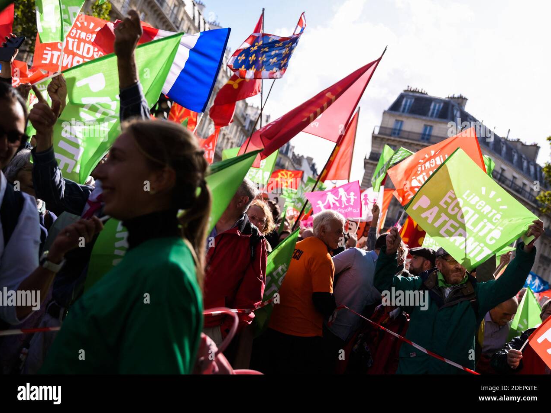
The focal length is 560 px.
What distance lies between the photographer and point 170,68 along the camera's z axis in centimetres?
496

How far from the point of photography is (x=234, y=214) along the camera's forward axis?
13.7 ft

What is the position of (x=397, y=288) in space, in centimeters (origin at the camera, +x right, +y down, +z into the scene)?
(102, 69, 466)

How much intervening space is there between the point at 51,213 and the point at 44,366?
117 inches

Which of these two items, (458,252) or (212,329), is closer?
(212,329)

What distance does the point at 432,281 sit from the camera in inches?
185

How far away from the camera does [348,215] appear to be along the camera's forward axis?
9324 millimetres

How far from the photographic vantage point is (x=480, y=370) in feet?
18.1

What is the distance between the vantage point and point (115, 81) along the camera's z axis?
4.16 m

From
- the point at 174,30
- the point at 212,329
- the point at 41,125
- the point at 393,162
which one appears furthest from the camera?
the point at 174,30

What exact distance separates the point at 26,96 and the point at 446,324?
366 centimetres

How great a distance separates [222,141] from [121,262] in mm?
69635

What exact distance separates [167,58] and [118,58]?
249 cm

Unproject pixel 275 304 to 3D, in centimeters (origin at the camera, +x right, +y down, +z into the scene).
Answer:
(0, 85, 484)

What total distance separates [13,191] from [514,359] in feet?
13.8

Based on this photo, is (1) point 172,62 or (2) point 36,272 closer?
(2) point 36,272

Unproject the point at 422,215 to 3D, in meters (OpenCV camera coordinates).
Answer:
(1.31, 0.08, 4.94)

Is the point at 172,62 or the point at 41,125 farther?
the point at 172,62

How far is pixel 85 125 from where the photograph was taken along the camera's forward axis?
398cm

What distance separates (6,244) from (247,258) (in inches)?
76.4

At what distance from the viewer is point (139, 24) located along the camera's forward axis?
101 inches

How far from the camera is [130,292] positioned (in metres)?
1.55

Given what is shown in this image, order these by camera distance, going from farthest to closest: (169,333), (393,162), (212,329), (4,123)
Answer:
1. (393,162)
2. (212,329)
3. (4,123)
4. (169,333)
